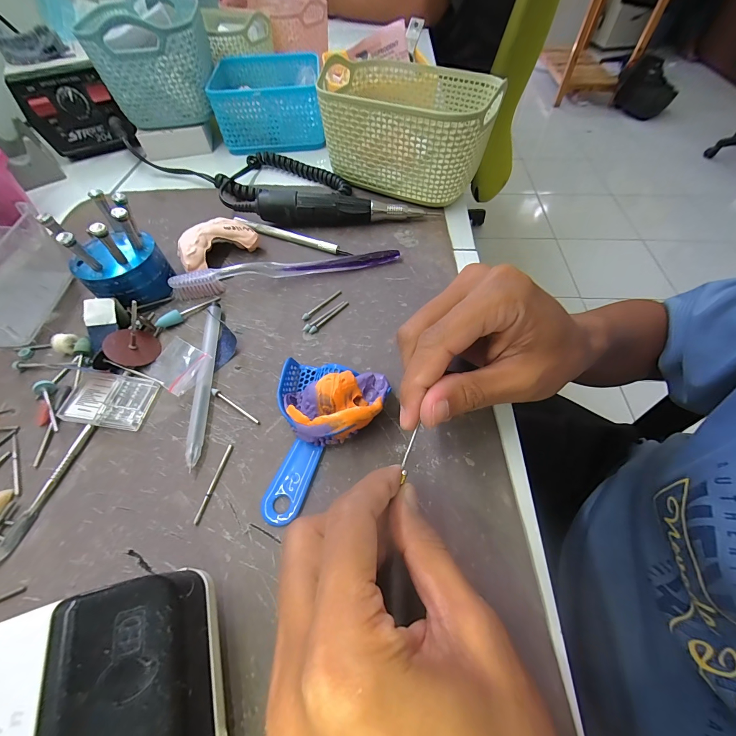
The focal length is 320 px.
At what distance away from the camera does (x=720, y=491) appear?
0.199 m

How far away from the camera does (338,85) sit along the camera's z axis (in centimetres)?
35.1

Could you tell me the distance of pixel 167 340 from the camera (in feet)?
0.781

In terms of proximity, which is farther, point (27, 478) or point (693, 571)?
point (693, 571)

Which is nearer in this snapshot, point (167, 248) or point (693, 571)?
point (693, 571)

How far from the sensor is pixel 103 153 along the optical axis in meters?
0.405

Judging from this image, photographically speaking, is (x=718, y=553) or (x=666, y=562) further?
(x=666, y=562)

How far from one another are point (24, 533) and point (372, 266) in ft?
0.913

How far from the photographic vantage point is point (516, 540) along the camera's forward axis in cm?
16.3

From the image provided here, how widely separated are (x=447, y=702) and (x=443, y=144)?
33.9cm

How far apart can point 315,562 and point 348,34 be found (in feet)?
3.319

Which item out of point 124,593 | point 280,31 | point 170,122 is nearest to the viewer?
point 124,593

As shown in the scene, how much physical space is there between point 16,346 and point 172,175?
0.830ft

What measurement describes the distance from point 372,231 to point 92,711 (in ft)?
1.074

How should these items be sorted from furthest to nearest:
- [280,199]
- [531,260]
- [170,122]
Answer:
[531,260] → [170,122] → [280,199]

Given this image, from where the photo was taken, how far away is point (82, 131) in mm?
382

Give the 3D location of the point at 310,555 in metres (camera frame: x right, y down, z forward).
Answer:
(-0.021, 0.070, 0.119)

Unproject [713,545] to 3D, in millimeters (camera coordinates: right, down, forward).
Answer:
(206, 106, 190)

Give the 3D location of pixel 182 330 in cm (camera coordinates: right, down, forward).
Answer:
(-14.1, -2.8, 24.3)

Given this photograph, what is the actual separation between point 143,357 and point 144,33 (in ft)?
1.085

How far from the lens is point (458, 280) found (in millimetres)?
171

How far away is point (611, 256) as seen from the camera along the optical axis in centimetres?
154.8

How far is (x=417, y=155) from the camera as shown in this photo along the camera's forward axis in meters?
0.286
